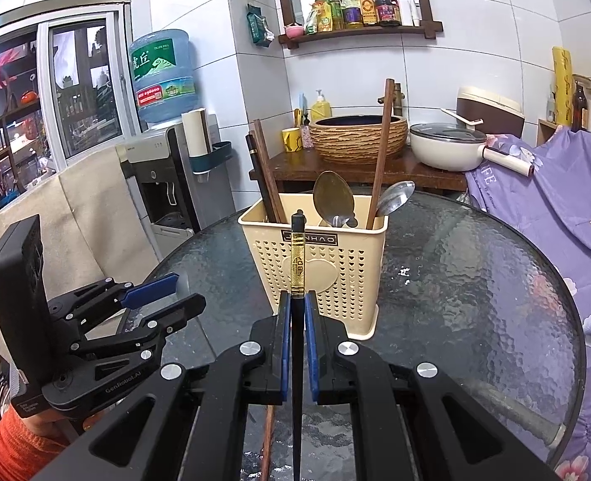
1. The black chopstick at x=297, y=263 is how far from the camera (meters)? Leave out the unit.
0.123
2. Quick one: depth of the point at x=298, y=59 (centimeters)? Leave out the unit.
105.3
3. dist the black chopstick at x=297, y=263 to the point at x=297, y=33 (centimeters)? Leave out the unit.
122.8
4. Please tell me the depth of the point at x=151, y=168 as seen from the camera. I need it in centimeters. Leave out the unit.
87.8
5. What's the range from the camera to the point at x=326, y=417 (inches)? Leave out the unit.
8.4
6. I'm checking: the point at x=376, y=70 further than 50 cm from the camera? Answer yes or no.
Yes.
